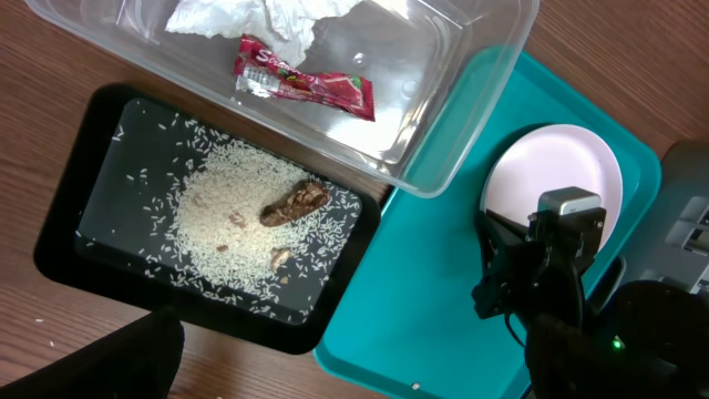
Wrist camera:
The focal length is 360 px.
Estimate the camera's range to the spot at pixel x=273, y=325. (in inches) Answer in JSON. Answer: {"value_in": 15.6}
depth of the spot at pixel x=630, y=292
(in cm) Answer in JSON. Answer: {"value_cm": 22.9}
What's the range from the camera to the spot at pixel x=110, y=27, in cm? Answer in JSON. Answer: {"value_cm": 30.9}
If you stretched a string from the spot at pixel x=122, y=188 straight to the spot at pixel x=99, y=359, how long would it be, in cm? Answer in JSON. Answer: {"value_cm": 32.7}
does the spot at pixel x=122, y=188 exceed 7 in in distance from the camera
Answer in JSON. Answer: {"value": true}
